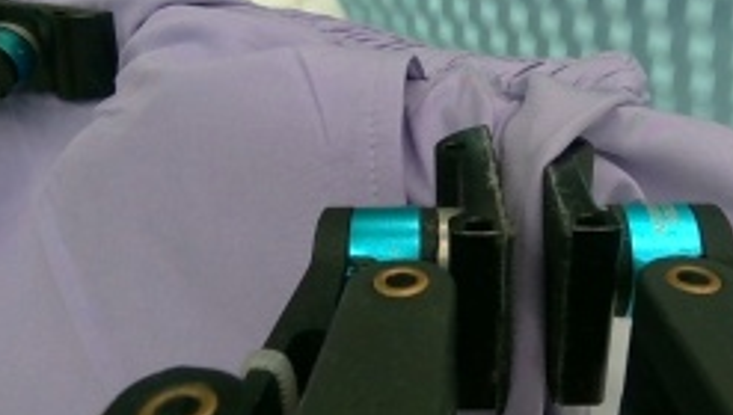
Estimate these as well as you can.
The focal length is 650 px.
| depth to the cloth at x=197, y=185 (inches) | 6.2 |
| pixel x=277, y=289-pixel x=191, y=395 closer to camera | pixel x=191, y=395 |
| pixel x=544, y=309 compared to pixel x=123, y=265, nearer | pixel x=544, y=309 |
